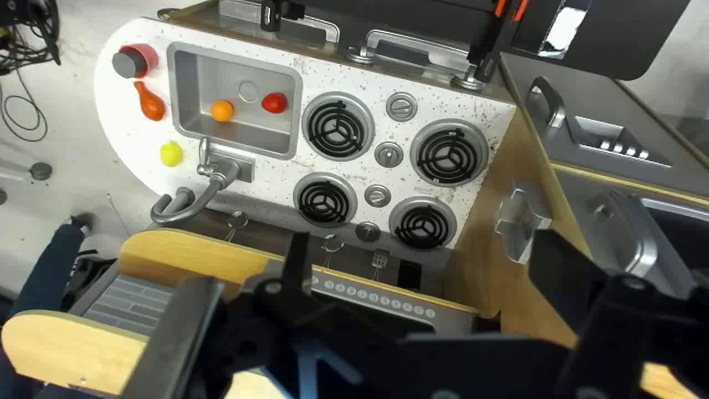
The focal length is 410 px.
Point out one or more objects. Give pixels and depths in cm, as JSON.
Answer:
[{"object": "cup", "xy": [148, 55], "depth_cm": 72.0}]

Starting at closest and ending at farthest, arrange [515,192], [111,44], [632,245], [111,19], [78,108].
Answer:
[632,245], [515,192], [111,44], [111,19], [78,108]

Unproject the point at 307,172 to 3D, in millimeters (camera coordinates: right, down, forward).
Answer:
(-88, -52, 771)

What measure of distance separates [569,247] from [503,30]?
48.8 centimetres

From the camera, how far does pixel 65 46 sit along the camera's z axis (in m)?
1.50

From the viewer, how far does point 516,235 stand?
1.542 feet

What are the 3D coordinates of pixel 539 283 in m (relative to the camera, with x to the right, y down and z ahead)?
(0.071, 0.032, 0.155)

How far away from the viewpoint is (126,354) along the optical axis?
50.7 centimetres

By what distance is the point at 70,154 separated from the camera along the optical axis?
177.6cm

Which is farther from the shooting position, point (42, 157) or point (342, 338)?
point (42, 157)

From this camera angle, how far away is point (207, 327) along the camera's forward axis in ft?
0.32

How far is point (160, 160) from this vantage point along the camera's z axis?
852mm

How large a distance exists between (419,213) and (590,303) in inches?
24.73

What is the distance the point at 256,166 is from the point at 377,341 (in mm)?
735

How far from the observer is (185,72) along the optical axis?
0.74 m

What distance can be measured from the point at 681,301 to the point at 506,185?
1.550 feet

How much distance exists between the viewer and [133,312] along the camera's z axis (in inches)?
23.35
